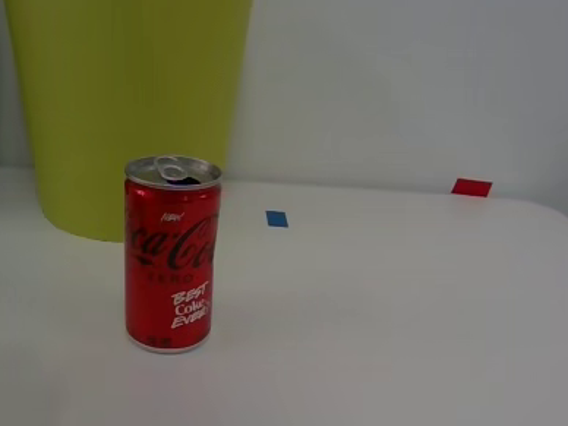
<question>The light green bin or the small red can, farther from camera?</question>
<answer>the light green bin</answer>
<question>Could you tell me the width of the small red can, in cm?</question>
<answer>5 cm</answer>
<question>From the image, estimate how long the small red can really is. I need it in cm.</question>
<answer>11 cm</answer>
